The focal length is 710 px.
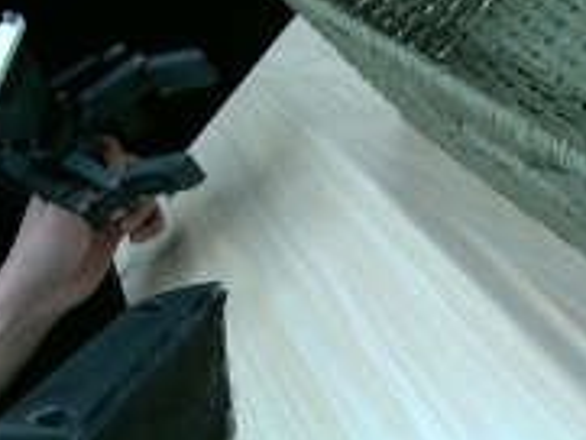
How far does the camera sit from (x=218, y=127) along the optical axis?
25.22 inches

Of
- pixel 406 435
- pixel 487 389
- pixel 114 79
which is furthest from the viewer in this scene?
pixel 114 79

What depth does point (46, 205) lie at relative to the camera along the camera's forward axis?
1.649ft

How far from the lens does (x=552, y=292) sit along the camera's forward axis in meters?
0.292

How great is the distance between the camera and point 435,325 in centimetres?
33.5

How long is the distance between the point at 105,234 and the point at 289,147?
0.492 ft

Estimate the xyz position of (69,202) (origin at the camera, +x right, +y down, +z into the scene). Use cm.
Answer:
(-12.9, -0.9, 45.1)

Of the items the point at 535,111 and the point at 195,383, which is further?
the point at 535,111

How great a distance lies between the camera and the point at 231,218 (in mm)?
543

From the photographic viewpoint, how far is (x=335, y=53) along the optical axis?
0.551 metres

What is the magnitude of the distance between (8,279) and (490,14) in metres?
0.363

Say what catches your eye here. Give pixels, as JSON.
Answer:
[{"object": "basket", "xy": [552, 137]}]

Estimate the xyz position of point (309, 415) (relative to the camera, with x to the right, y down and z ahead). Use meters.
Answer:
(0.009, 0.104, 0.373)

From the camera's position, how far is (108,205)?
0.446m

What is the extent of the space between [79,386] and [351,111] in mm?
430

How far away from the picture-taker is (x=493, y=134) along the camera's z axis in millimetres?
211

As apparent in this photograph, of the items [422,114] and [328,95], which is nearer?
[422,114]

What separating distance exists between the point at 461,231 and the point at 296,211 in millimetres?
151
